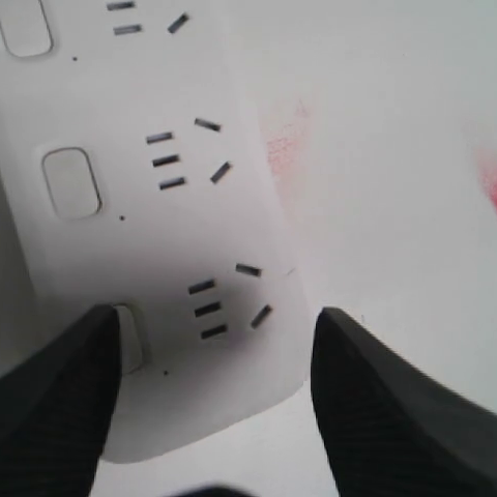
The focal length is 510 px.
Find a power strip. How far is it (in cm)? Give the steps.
Location: (123, 129)
Opposite edges: (20, 237), (265, 164)
Size in the image = sqrt((265 - 20)^2 + (237 - 164)^2) = 256 px
Physical size: about 6.9 cm
Distance from the camera = focal length * physical size / size in the image = 510 * 6.9 / 256 = 13.7 cm
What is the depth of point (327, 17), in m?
0.19
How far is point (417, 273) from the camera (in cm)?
19.8
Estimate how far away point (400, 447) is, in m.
0.07
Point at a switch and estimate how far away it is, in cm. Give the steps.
Location: (22, 20)
Opposite edges: (2, 31), (46, 19)
Size in the image = sqrt((46 - 2)^2 + (31 - 19)^2) = 46 px
Physical size: about 1.1 cm
Distance from the camera = focal length * physical size / size in the image = 510 * 1.1 / 46 = 12.2 cm
